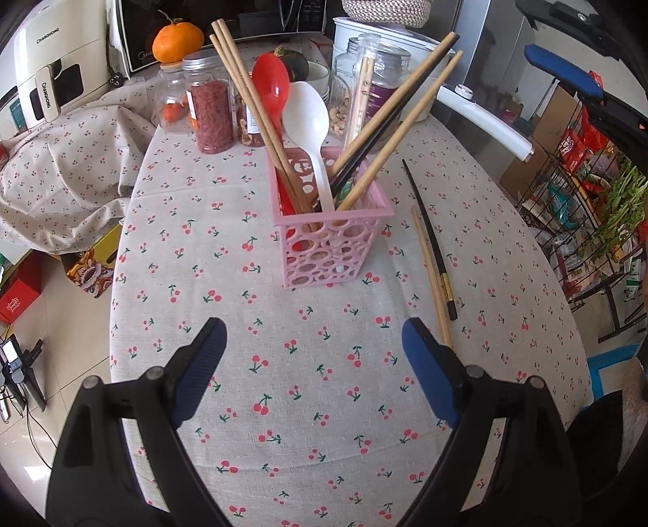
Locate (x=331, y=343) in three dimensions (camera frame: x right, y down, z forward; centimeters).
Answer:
(1.5, 7.5, 19.9)

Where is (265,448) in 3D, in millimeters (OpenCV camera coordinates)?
(-37, 149, 146)

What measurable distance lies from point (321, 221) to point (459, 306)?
0.184 meters

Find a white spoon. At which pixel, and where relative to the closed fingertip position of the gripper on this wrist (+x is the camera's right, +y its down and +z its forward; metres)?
[307,118], offset (-0.004, -0.136, 0.036)

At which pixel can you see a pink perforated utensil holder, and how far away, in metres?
(330,239), 0.169 metres

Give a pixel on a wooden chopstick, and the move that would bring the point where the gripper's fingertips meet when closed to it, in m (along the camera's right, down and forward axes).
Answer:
[433, 280], offset (0.124, -0.009, 0.104)

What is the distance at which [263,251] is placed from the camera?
0.242 m

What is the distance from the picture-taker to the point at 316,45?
0.505 m

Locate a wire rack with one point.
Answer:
(587, 195)

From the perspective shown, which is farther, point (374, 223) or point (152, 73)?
point (152, 73)

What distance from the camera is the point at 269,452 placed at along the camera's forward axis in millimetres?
145

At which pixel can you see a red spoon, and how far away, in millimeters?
(271, 87), 142 millimeters

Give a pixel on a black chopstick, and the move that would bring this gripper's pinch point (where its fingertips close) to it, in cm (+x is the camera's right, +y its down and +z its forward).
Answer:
(431,238), offset (13.8, -5.4, 13.4)

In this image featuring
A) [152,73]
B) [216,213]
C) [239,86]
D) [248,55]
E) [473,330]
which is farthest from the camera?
[248,55]

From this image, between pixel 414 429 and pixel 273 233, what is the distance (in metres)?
0.232

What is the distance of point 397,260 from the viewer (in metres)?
0.249

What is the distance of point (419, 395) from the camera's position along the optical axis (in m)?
0.176

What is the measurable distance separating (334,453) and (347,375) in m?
0.068

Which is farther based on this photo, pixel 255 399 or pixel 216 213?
pixel 216 213

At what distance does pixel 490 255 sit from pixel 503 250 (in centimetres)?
3.3

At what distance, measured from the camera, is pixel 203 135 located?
11.27 inches

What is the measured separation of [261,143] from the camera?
1.066ft

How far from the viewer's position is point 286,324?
205 mm
